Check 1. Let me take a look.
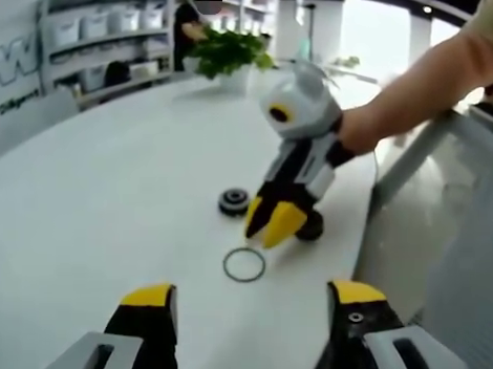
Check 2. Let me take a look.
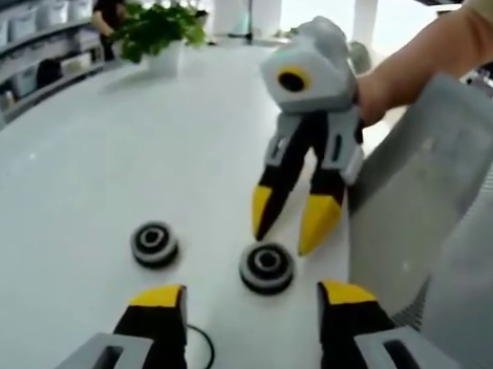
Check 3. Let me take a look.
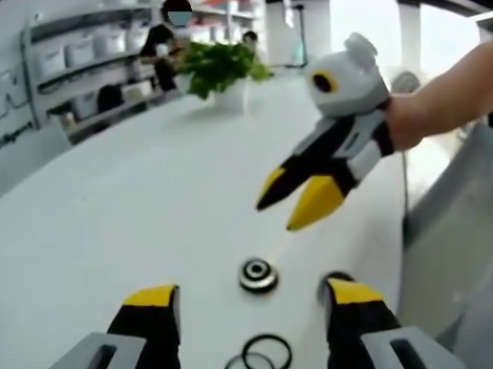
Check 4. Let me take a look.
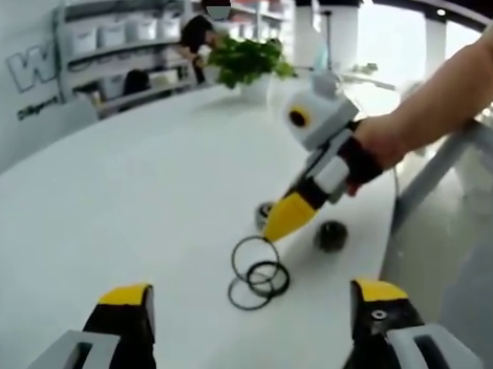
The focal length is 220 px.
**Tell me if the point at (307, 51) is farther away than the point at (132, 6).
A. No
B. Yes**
B

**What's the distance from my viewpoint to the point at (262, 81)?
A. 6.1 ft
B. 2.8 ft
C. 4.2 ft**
B

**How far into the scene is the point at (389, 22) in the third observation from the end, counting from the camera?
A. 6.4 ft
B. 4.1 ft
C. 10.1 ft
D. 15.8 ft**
C

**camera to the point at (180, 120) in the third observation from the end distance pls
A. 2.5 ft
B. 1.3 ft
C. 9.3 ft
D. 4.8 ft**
B

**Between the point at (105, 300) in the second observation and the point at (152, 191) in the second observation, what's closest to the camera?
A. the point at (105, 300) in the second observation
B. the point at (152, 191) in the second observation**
A

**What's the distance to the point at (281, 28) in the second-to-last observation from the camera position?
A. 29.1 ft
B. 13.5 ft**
B

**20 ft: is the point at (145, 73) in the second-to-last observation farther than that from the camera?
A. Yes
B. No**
B

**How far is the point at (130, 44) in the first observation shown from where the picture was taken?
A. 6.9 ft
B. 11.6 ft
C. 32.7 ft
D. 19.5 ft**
A

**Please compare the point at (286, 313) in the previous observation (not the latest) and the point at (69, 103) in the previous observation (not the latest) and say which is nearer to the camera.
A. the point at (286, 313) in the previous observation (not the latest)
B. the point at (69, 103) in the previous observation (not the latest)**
A

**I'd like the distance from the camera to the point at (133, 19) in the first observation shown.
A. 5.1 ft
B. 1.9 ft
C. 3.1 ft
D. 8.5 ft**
A

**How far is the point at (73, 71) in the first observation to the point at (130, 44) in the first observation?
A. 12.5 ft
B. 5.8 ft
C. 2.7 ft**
C

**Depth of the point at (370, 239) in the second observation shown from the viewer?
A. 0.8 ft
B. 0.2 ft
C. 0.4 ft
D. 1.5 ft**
A

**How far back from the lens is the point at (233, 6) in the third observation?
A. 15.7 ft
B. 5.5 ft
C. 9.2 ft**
C

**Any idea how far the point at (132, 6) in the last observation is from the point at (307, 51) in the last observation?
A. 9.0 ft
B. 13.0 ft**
B

